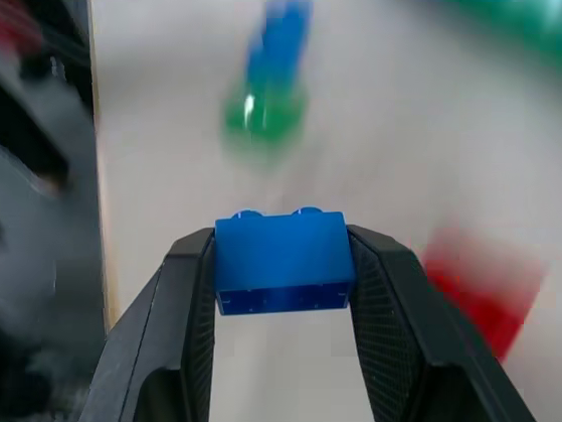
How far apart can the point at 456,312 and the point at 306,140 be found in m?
0.13

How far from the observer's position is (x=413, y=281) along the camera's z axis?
7.1 centimetres

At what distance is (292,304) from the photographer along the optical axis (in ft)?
0.31

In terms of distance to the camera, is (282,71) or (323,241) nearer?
(323,241)

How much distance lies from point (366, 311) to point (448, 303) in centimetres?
2.0

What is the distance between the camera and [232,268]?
0.296 feet

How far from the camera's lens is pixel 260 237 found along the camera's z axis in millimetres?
94

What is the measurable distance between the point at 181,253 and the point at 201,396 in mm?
27

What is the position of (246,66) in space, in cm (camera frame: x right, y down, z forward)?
(-2.0, -8.2, 22.6)

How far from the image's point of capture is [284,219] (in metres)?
0.10

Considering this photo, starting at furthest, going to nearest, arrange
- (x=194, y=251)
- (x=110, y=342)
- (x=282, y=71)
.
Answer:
1. (x=282, y=71)
2. (x=194, y=251)
3. (x=110, y=342)

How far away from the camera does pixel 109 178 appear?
0.19 metres

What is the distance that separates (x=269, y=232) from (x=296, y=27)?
0.18m

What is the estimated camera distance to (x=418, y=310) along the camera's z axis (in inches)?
2.56

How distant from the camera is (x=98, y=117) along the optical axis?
0.747 feet

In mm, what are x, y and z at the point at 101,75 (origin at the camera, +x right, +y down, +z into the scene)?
(-121, -91, 258)

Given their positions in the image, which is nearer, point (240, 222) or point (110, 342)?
point (110, 342)

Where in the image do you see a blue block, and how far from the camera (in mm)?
(284, 260), 91 mm
